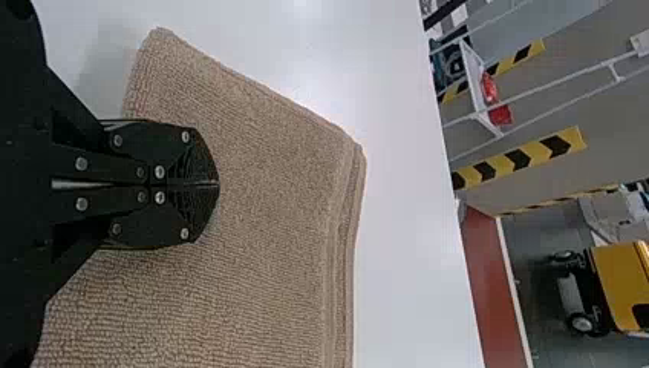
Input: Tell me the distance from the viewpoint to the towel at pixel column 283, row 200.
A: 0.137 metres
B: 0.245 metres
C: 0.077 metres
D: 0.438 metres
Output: B
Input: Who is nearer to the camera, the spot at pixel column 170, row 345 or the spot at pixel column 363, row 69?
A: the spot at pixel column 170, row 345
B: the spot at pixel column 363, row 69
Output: A
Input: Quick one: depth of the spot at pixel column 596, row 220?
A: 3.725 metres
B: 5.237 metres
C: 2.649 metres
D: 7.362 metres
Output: B
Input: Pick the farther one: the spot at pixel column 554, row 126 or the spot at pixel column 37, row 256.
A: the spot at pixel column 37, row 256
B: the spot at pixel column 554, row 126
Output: B
